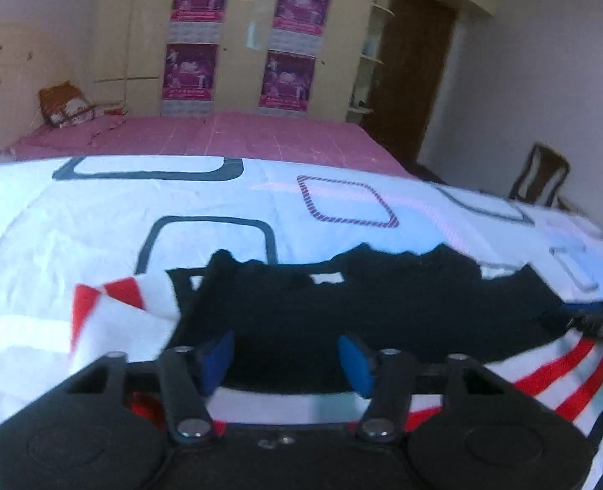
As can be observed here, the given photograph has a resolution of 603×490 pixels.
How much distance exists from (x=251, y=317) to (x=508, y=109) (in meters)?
2.88

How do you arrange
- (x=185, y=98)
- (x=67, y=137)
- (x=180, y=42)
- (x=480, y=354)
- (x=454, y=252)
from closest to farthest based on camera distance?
(x=480, y=354) < (x=454, y=252) < (x=67, y=137) < (x=180, y=42) < (x=185, y=98)

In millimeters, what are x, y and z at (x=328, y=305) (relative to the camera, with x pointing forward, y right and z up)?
(193, 17, -38)

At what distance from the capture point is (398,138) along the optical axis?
2.96m

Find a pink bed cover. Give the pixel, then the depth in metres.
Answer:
(231, 134), 1.279 metres

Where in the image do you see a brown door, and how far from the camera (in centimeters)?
[412,72], 256.8 centimeters

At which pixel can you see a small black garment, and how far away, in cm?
(356, 302), 20.7 cm

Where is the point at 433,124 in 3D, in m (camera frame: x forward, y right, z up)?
(2.946, 1.396, 1.288)

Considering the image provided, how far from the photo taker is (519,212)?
1.663 ft

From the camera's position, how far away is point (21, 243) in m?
0.19

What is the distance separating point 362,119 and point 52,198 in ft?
9.23

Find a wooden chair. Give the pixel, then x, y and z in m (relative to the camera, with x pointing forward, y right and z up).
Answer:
(541,176), at (1.770, 1.757, 0.535)

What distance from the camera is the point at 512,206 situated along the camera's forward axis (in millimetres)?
531

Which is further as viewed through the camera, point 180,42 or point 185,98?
point 185,98

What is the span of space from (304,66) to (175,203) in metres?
2.17

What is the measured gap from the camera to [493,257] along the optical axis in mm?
324

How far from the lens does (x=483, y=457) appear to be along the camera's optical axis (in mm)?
44

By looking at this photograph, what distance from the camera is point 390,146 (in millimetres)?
2986

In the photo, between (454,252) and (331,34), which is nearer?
(454,252)

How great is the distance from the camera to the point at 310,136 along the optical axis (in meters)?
1.44

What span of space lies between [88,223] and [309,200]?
0.735 ft

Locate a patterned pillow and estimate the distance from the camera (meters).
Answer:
[68,106], 1.165 meters
